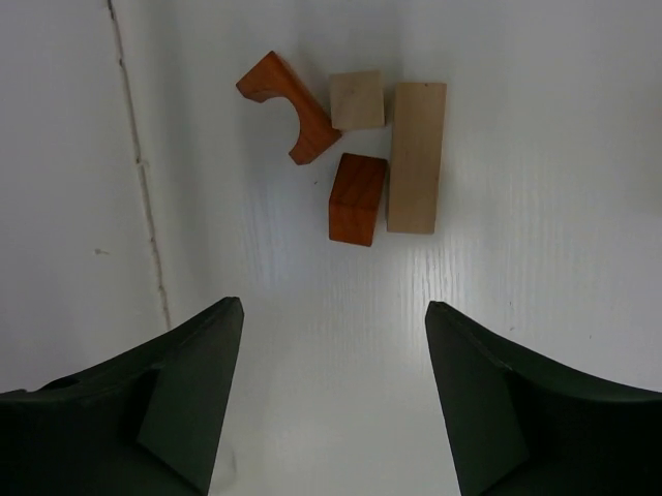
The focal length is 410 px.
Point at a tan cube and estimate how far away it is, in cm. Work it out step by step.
Position in the image: (357, 99)
Opposite edges: (356, 73), (358, 130)
Apparent span = √((358 - 356)² + (130 - 73)²) = 57 px
Physical span ≈ 3.0 cm
Depth = focal length · physical span / apparent span = 410 · 3.0 / 57 = 21.6 cm
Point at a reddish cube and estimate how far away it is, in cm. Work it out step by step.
Position in the image: (358, 197)
Opposite edges: (345, 242), (364, 156)
Apparent span = √((364 - 345)² + (242 - 156)²) = 88 px
Physical span ≈ 5.7 cm
Depth = focal length · physical span / apparent span = 410 · 5.7 / 88 = 26.6 cm
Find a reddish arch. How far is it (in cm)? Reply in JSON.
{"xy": [309, 114], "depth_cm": 23.3}
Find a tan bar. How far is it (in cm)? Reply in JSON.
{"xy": [417, 155], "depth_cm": 24.3}
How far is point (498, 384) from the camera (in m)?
0.09
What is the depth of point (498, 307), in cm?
27.2
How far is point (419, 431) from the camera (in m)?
0.30
